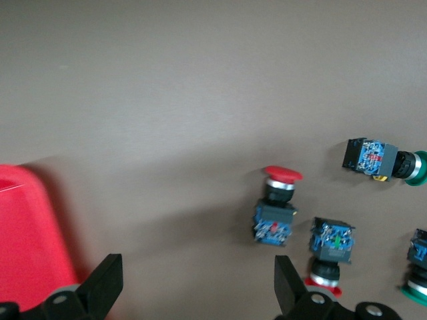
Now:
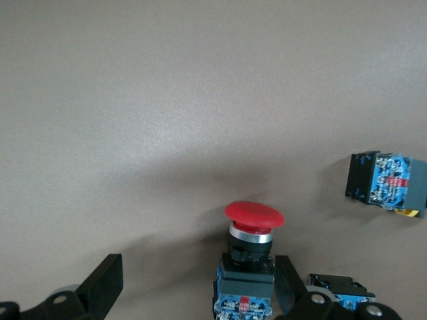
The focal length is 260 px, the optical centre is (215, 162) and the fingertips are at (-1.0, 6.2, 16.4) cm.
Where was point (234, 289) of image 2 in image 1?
[270, 217]
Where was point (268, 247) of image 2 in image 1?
[291, 193]
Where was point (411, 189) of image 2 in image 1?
[384, 162]
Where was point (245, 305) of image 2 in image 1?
[275, 227]
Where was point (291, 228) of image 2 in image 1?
[305, 186]
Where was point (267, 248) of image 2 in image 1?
[291, 193]
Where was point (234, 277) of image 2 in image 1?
[270, 209]
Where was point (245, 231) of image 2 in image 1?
[278, 182]
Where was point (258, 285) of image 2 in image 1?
[284, 215]
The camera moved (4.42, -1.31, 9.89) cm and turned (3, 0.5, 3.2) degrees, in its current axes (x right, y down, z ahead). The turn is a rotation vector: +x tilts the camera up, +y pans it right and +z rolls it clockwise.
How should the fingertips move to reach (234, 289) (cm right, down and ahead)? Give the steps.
Same point in image 1: (270, 217)
Lens distortion: small
Corrected for the turn = (270, 217) rotated by (-3, -0.5, -3.2) degrees = (272, 228)
Disparity in y = 228 − 289 = -61 px
Pixels from centre = 228 − 162 = 66 px
Depth = (focal length × move down − pixels from centre × move ahead) / disparity = (260 × (-1.31) − 66 × 9.89) / (-61) = (-340.6 − 652.74) / (-61) = -993.34 / (-61) = 16.3 cm
Right of the camera = (x − centre x) × depth / focal length = (234 − 215) × 16.3 / 260 = 1.2 cm
Down from the camera = (y − centre y) × depth / focal length = (289 − 162) × 16.3 / 260 = 8.0 cm
Offset = (right, down, depth) − fingertips = (1.2, 8.0, 16.3) − (-1.0, 6.2, 16.4) = (2.2, 1.8, -0.1) cm
Between the fingers? no
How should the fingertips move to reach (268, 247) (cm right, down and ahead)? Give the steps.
Same point in image 1: (291, 193)
Lens distortion: small
Corrected for the turn = (291, 193) rotated by (-3, -0.5, -3.2) degrees = (291, 203)
Disparity in y = 203 − 247 = -44 px
Pixels from centre = 203 − 162 = 41 px
Depth = (focal length × move down − pixels from centre × move ahead) / disparity = (260 × (-1.31) − 41 × 9.89) / (-44) = (-340.6 − 405.49) / (-44) = -746.09 / (-44) = 17.0 cm
Right of the camera = (x − centre x) × depth / focal length = (268 − 215) × 17.0 / 260 = 3.5 cm
Down from the camera = (y − centre y) × depth / focal length = (247 − 162) × 17.0 / 260 = 5.6 cm
Offset = (right, down, depth) − fingertips = (3.5, 5.6, 17.0) − (-1.0, 6.2, 16.4) = (4.5, -0.6, 0.6) cm
Between the fingers? maybe
